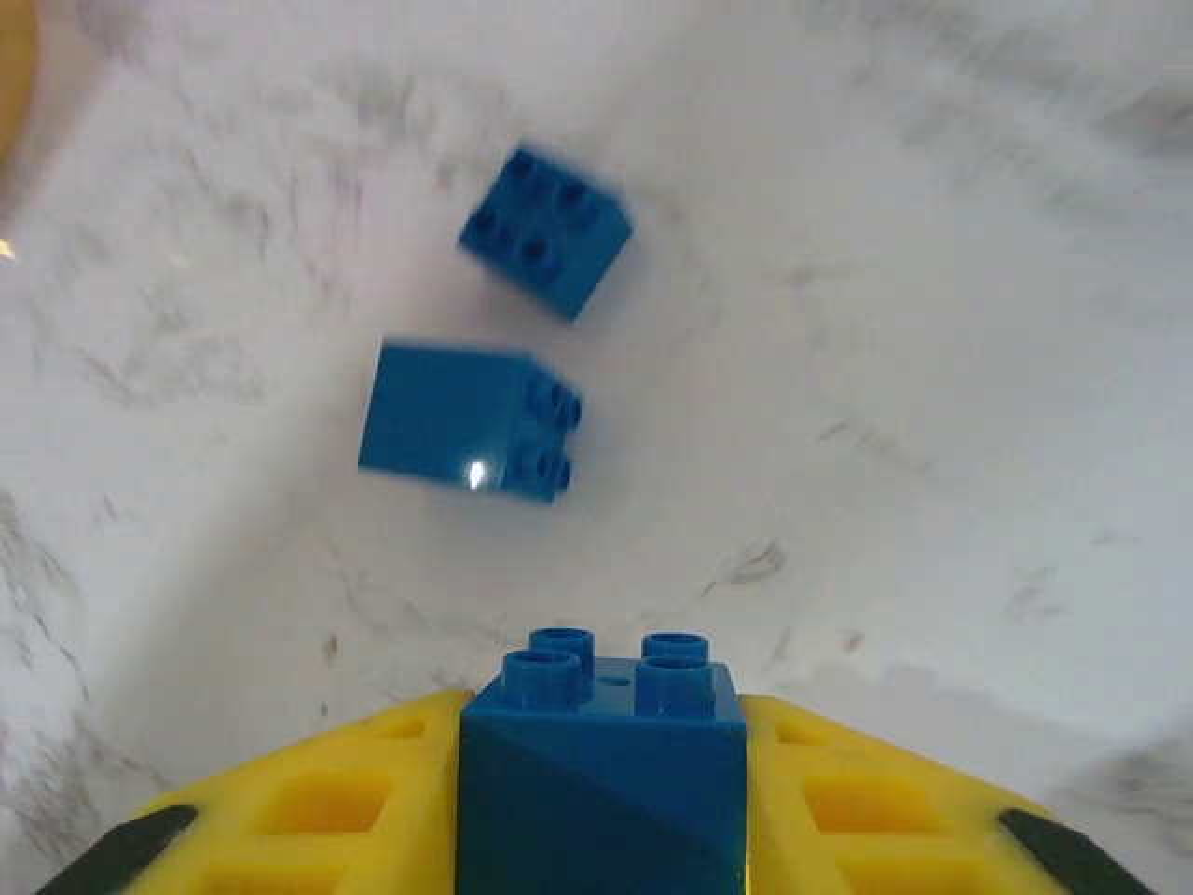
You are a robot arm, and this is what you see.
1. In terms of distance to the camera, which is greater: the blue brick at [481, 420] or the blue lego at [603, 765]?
The blue brick.
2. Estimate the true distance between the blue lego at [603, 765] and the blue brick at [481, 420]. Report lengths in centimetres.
10 cm.
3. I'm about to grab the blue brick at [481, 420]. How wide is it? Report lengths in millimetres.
30 mm.
